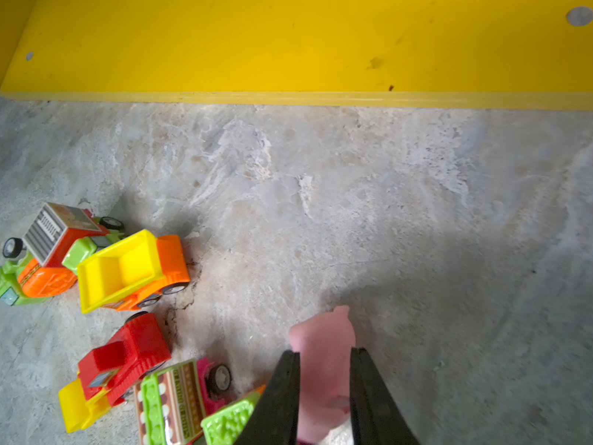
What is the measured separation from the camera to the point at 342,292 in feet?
0.406

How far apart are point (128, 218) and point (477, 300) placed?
0.214m

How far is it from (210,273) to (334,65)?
5.15 inches

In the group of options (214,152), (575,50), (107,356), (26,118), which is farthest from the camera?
(26,118)

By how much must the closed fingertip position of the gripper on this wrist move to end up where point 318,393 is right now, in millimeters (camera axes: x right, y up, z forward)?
(-1, -12, 2)

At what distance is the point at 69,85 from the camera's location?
0.224 meters

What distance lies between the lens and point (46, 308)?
0.199 metres

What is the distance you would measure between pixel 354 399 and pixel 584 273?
0.104m

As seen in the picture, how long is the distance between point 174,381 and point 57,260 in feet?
0.336

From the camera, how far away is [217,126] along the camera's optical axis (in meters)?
0.168

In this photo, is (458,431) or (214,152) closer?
(458,431)

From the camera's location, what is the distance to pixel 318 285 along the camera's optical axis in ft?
0.422

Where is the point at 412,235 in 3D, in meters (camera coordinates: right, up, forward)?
(0.057, -0.006, 0.116)

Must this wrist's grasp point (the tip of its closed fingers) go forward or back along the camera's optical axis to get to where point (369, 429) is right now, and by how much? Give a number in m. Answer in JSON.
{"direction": "back", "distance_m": 0.034}

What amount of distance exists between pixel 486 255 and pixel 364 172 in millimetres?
66

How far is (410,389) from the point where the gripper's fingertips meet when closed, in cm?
4.7

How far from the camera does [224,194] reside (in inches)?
6.24

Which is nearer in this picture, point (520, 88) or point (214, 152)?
point (520, 88)

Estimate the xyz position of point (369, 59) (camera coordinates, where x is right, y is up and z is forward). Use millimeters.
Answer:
(39, 80, 127)

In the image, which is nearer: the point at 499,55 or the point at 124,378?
the point at 499,55

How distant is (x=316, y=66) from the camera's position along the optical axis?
0.139 m

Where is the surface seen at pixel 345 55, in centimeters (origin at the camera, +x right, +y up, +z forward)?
(2.7, 8.5, 13.2)

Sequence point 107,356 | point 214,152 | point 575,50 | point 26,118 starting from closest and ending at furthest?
point 575,50, point 107,356, point 214,152, point 26,118

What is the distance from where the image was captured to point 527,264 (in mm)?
98

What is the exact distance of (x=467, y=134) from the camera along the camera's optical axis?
4.46 inches

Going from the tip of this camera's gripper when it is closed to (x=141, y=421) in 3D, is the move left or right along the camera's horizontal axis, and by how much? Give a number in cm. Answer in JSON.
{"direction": "left", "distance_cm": 7.7}

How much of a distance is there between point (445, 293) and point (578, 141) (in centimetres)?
8.5
